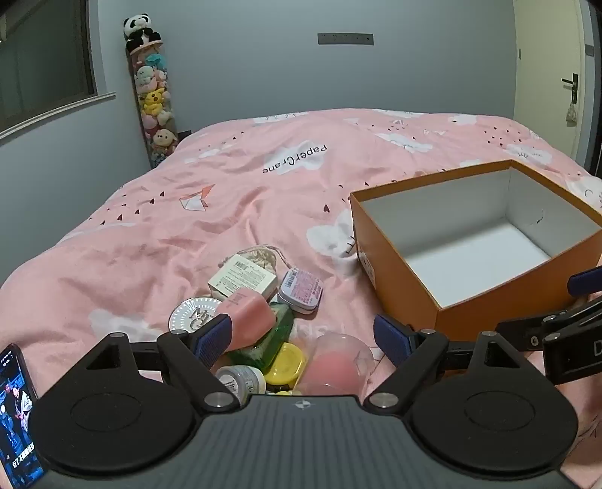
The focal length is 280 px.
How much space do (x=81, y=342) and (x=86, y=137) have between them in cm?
167.1

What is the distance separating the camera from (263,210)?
0.46 meters

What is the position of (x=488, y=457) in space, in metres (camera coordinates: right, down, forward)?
(0.036, 0.040, 0.034)

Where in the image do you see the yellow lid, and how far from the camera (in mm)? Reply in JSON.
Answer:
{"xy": [287, 363], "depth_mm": 273}

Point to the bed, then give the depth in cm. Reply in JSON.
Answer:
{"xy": [151, 233], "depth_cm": 39.9}

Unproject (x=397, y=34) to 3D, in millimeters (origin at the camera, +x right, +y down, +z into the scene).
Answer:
(752, -1703, 1617)

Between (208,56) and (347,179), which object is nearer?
(347,179)

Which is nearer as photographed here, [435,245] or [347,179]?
[435,245]

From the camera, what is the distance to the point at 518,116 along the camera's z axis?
186.3 cm

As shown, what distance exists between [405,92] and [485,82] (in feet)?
2.74

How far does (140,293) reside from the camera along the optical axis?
0.977ft

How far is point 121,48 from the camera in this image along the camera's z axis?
1.35 meters

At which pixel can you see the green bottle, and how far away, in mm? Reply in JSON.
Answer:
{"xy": [275, 339], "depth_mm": 280}

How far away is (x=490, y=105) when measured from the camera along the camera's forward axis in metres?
1.90

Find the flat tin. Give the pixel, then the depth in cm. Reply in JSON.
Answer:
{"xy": [301, 290], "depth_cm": 32.2}

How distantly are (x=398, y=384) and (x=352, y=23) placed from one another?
2.36 metres

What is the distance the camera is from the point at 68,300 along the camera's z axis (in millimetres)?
200

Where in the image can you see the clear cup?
(339,363)

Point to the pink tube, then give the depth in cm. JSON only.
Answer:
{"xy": [250, 316], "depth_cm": 25.1}

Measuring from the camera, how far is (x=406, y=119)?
1.11 m

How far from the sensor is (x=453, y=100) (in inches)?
75.12

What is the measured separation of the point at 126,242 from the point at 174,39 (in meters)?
2.19
